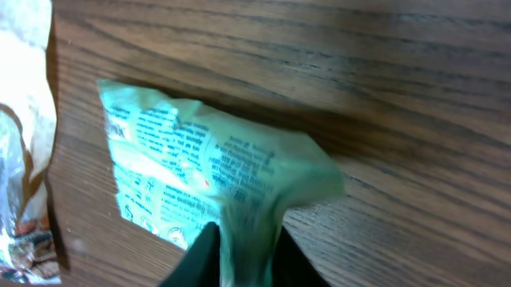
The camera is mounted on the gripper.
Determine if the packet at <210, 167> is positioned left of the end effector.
Yes.
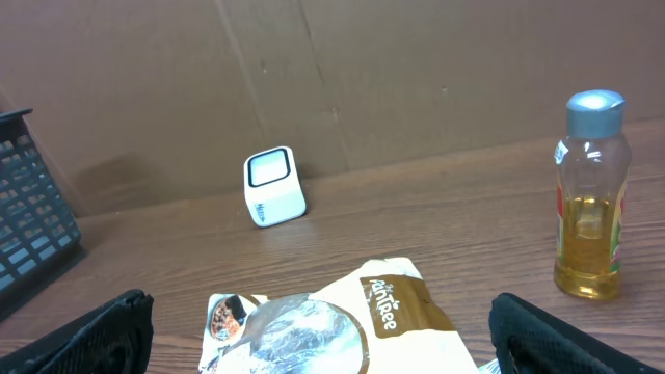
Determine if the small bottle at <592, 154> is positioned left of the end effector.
No.
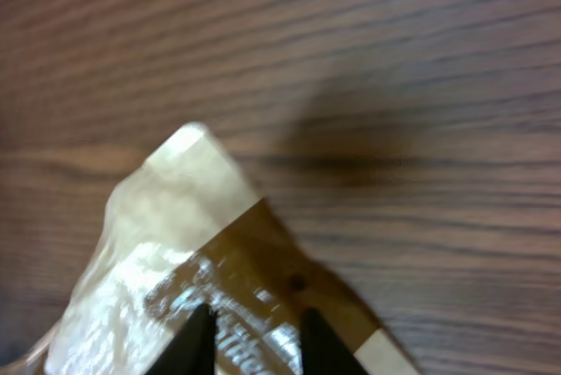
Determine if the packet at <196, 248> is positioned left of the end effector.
Yes.
